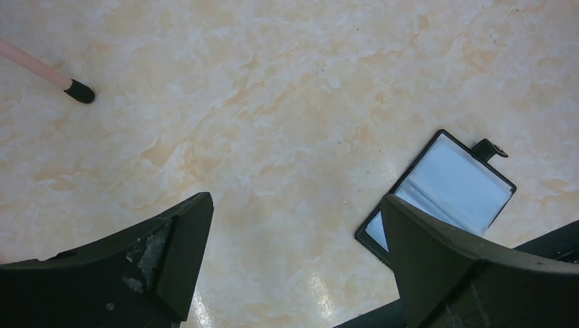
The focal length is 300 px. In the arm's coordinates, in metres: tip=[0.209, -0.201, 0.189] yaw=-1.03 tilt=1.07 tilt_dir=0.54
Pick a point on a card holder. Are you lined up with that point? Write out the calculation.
Card holder: pixel (449, 184)
Spot straight below the gripper: (294, 214)
Error right in the picture ≈ 0.167 m
Error up in the picture ≈ 0.031 m
Picture right, in the arm's axes = (cos(yaw), sin(yaw)) = (cos(-1.03), sin(-1.03)) = (0.515, -0.857)
Picture up, in the arm's axes = (-sin(yaw), cos(yaw)) = (0.857, 0.515)
Move = error right × picture right + error up × picture up = 0.167 × (0.515, -0.857) + 0.031 × (0.857, 0.515) = (0.113, -0.127) m
Target = tip + move = (0.209, -0.201) + (0.113, -0.127) = (0.322, -0.328) m
Length of the move = √(0.113² + (-0.127)²) = 0.170 m
Lined up (within 0.02 m)? 0.170 ≥ 0.02, so no
